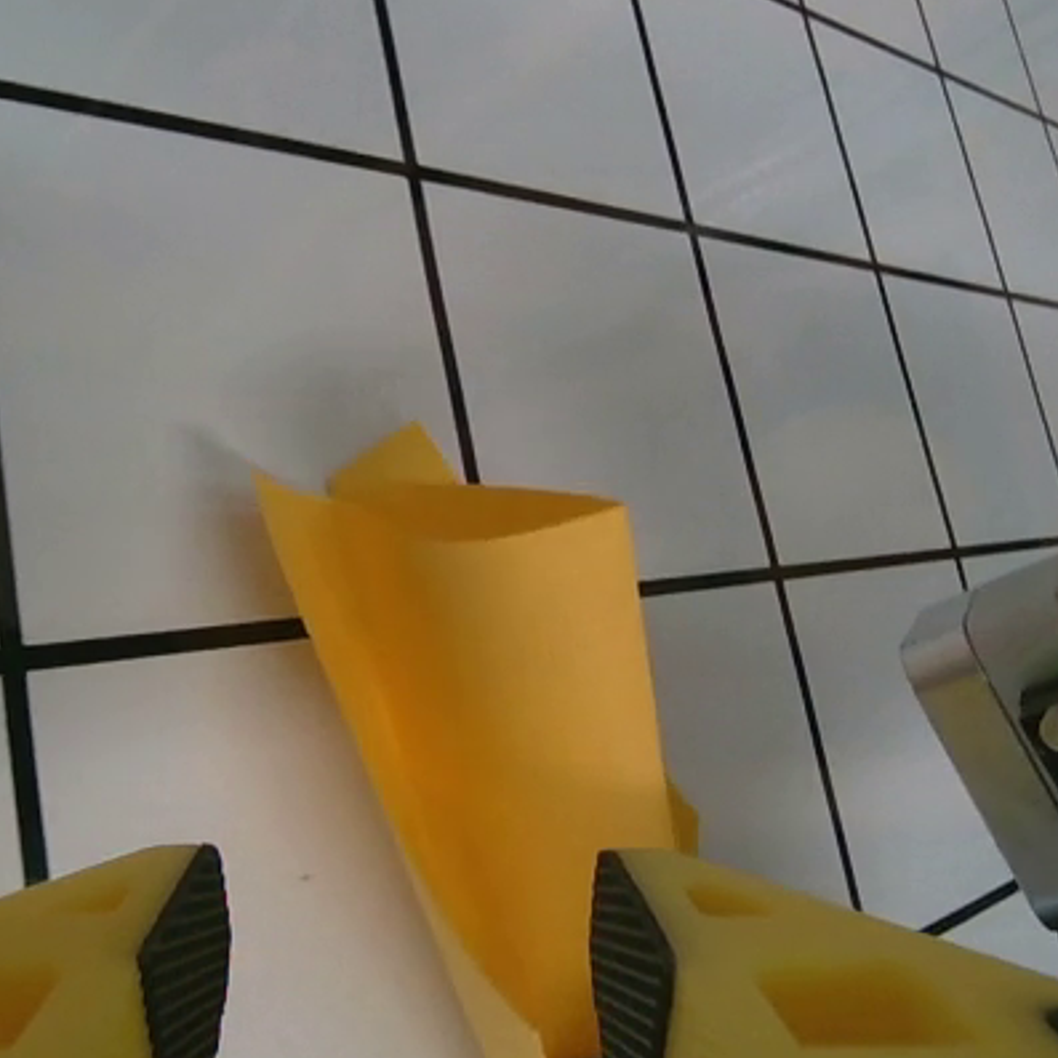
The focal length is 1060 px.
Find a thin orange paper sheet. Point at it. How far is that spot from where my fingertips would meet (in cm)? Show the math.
Where the fingertips would meet: at (410, 896), depth ≈ 9.4 cm
Thin orange paper sheet: at (473, 619), depth ≈ 16.2 cm
Ahead = object depth − fingertip depth = 16.2 − 9.4 = 6.8 cm
Right of the fingertips ≈ 1.1 cm
Down from the fingertips ≈ -1.8 cm
Total distance = √(ahead² + right² + down²) = √(6.8² + 1.1² + (-1.8)²) = 7.1 cm
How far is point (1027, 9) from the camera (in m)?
0.526
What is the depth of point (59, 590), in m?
0.168
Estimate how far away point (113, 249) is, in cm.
18.9
